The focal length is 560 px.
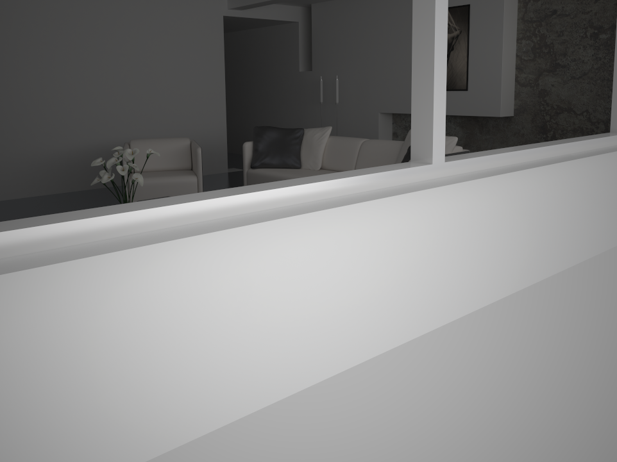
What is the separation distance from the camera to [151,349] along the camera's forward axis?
192 cm

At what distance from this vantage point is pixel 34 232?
130 centimetres

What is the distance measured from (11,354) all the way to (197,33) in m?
6.69

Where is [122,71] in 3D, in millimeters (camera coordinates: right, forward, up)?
(-2372, 6972, 2022)

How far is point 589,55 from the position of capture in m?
5.74

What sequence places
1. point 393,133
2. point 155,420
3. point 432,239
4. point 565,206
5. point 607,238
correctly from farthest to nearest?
point 393,133, point 607,238, point 565,206, point 432,239, point 155,420

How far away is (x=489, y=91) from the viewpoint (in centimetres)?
638

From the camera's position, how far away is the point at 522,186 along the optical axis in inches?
131

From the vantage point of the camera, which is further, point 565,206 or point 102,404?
point 565,206

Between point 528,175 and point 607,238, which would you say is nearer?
point 528,175

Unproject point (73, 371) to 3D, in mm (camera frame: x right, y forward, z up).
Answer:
(-712, 1764, -421)

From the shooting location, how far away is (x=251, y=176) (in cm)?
597

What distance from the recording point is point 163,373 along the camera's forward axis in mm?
1973

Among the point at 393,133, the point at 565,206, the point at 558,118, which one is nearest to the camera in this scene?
the point at 565,206

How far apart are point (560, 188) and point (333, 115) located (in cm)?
511

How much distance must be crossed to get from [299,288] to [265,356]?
0.95ft

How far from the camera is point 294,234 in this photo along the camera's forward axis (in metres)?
2.24

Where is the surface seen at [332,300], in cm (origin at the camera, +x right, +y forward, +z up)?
(10, 245, -29)

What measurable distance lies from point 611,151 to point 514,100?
12.0 ft

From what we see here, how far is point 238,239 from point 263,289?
24 cm

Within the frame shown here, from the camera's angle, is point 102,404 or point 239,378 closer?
point 102,404

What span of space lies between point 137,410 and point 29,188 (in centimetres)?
547

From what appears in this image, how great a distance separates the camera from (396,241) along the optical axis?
2661 millimetres
